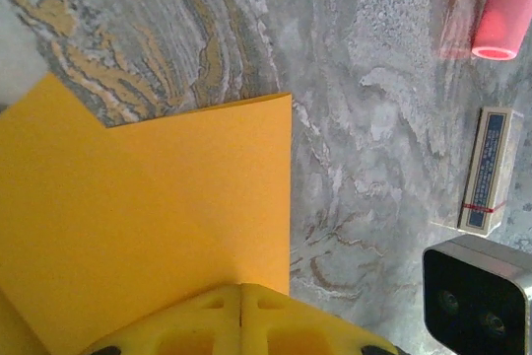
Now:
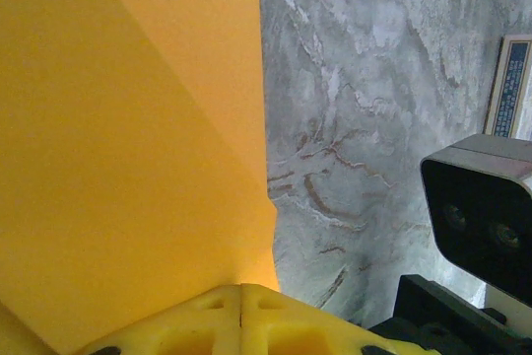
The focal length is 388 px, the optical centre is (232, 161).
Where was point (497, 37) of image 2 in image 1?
[476, 109]
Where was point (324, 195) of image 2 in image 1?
[326, 273]
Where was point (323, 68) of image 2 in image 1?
[329, 168]
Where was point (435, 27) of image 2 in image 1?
[423, 113]
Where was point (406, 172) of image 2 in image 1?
[396, 240]
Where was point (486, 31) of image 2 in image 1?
[466, 105]
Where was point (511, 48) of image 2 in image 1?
[489, 119]
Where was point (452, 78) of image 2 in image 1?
[437, 152]
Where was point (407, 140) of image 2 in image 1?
[397, 213]
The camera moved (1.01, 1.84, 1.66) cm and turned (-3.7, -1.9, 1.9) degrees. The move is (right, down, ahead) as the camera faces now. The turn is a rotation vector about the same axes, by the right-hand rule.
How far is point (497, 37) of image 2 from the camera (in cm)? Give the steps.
In image 1: (476, 109)
Lens distortion: small
With the camera's turn undone = (476, 109) rotated by (3.7, 1.9, -1.9) degrees = (495, 73)
Shift in y = 73 - 37 = 36 px
Pixels from centre = 73 - 161 = -88 px
Depth = (focal length * move down - pixels from centre * move ahead) / shift = (388 * 1.84 - (-88) * 1.66) / 36 = (713.92 - (-146.08)) / 36 = 860 / 36 = 23.9 cm
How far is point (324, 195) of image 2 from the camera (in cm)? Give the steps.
In image 1: (326, 273)
Lens distortion: small
With the camera's turn undone = (326, 273) rotated by (3.7, 1.9, -1.9) degrees = (341, 244)
Shift in y = 244 - 195 = 49 px
Pixels from centre = 244 - 161 = 83 px
Depth = (focal length * move down - pixels from centre * move ahead) / shift = (388 * 1.84 - 83 * 1.66) / 49 = (713.92 - 137.78) / 49 = 576.14 / 49 = 11.8 cm
